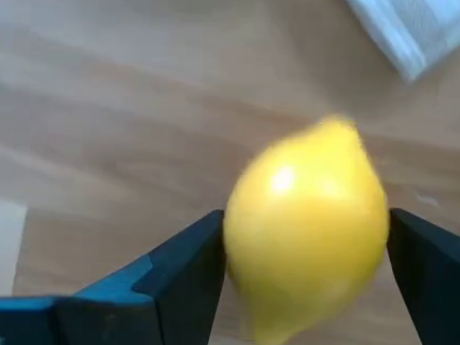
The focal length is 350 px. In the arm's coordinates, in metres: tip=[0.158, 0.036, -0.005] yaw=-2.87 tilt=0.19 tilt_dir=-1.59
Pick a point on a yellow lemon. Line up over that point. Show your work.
Yellow lemon: pixel (306, 218)
Going straight down, the gripper lands at: (309, 223)
Error right in the image ≈ -0.005 m
Error up in the image ≈ 0.012 m
Image right, in the arm's axes = (cos(yaw), sin(yaw)) = (cos(-2.87), sin(-2.87)) = (-0.963, -0.268)
Image up, in the arm's axes = (-sin(yaw), cos(yaw)) = (0.268, -0.963)
Move = error right × image right + error up × image up = -0.005 × (-0.963, -0.268) + 0.012 × (0.268, -0.963) = (0.008, -0.010) m
New position = tip + move = (0.158, 0.036) + (0.008, -0.010) = (0.166, 0.026) m
Length of the move = √(0.008² + (-0.010)²) = 0.013 m
Lined up before moving (within 0.02 m)? 0.013 < 0.02, so yes
